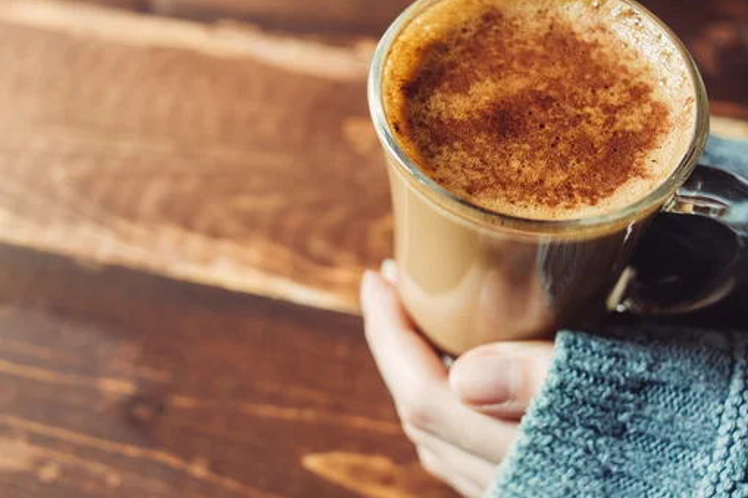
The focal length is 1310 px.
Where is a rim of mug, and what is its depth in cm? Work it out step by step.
Pixel: (512, 219)
Opposite edges: (368, 93), (700, 154)
Span in pixels = sqrt((700 - 368)**2 + (154 - 93)**2) = 338 px
Real span ~ 8.6 cm
Distance = focal length * real span / span in pixels = 1310 * 8.6 / 338 = 33.3 cm
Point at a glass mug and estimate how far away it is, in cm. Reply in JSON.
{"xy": [556, 257], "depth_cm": 34.6}
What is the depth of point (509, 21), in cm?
37.5
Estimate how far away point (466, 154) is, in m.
0.348
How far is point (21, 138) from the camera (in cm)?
47.7
